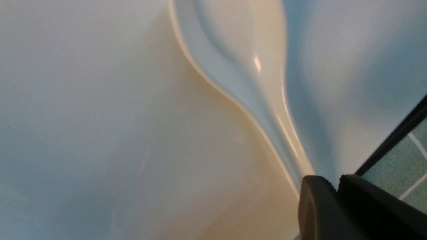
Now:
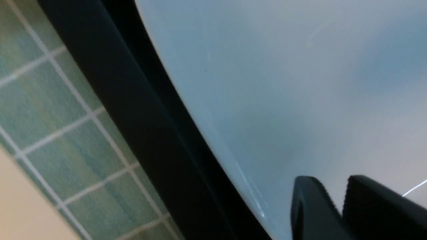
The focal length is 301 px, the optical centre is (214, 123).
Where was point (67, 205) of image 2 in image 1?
out of view
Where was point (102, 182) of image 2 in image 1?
out of view
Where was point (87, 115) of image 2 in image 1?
out of view
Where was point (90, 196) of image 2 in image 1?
out of view
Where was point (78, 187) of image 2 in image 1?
out of view
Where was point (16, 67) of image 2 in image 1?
out of view
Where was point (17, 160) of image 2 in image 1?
out of view
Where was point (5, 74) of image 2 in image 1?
out of view
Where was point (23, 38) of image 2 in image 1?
out of view
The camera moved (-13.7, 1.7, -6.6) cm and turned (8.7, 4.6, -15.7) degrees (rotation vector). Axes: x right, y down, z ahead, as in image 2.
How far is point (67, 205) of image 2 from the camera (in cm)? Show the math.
Match in image 1: out of view, so can't triangulate
Depth ≈ 18.2 cm
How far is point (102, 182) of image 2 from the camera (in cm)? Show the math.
Match in image 1: out of view, so can't triangulate
Depth ≈ 18.3 cm
